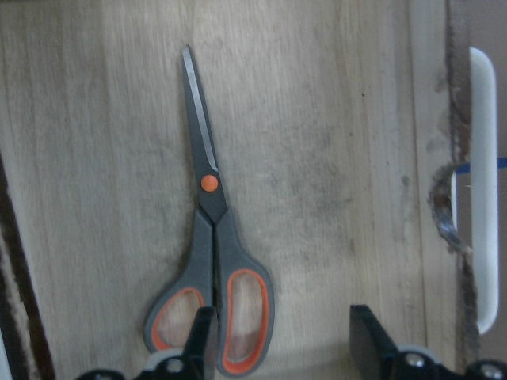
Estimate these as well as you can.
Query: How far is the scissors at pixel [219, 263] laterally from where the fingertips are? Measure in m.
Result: 0.034 m left
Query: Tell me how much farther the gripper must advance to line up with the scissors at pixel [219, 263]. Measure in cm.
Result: 5.7 cm
